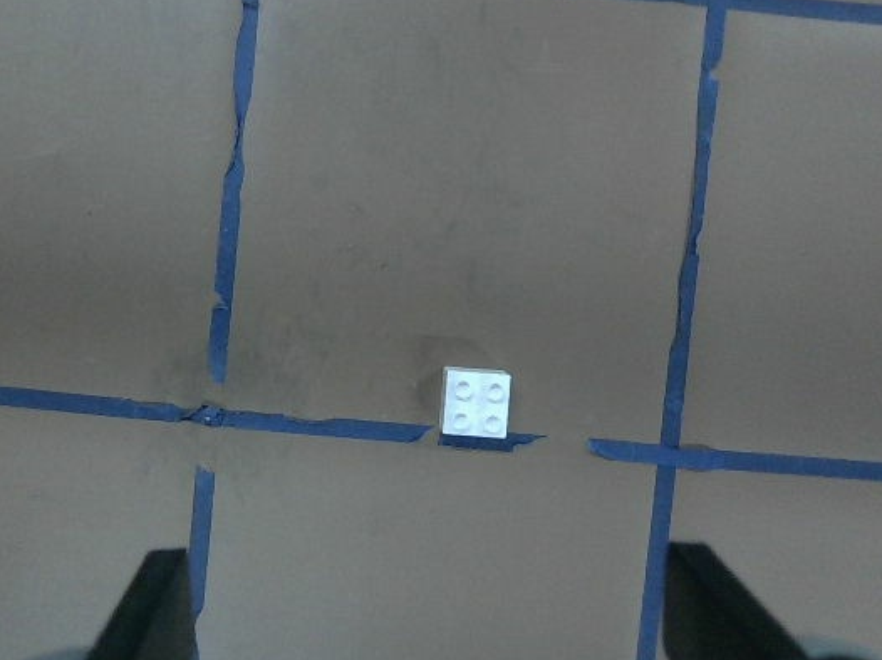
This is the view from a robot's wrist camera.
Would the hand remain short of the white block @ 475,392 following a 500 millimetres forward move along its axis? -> no
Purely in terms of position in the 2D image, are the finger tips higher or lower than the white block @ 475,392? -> lower
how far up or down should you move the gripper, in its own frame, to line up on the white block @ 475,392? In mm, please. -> down: 21 millimetres
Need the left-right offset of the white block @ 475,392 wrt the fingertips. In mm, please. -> right: 42 millimetres
